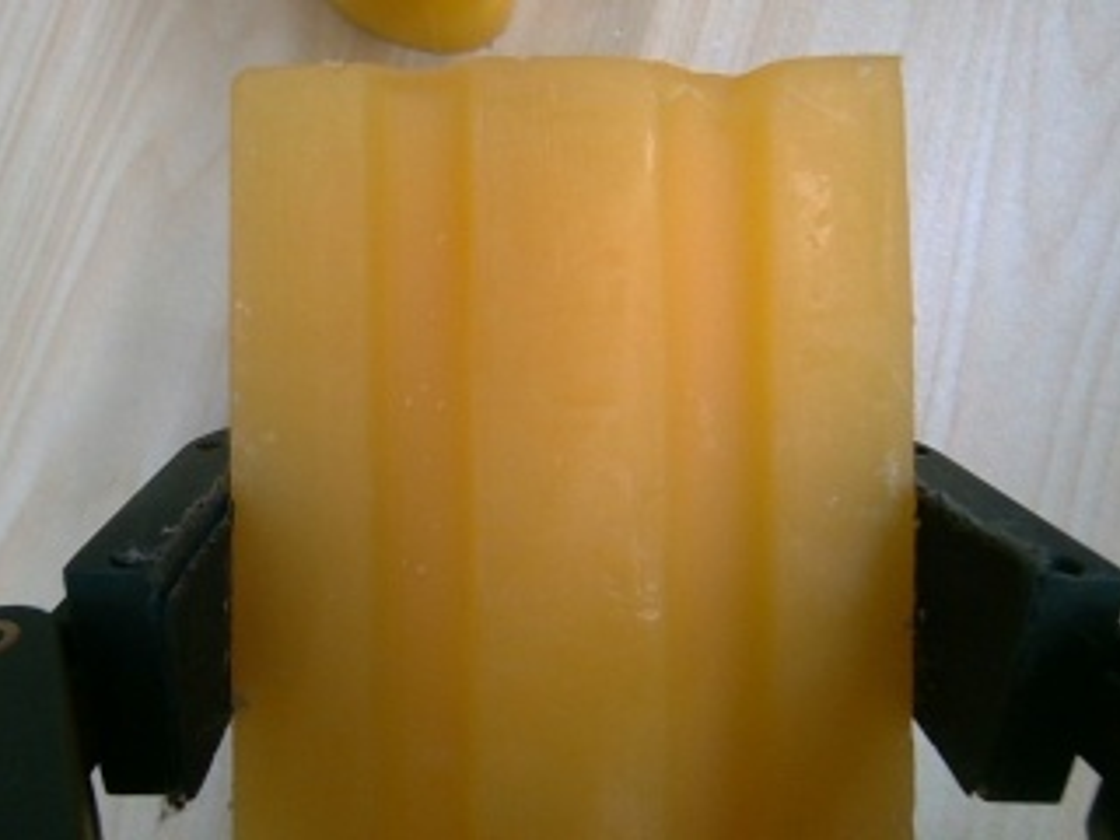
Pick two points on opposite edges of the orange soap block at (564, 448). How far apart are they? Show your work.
Real size ≈ 6.8 cm
Opposite edges: (232, 448), (911, 448)
Apparent size = 911 - 232 = 679 px
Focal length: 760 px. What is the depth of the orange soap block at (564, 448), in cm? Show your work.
Depth = focal length * real size / apparent size = 760 * 6.8 / 679 = 7.6 cm
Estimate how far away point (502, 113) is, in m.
0.073
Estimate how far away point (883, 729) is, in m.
0.074
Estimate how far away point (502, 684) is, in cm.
7.3
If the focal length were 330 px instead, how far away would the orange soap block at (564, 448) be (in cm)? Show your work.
Depth = focal length * real size / apparent size = 330 * 6.8 / 679 = 3.3 cm
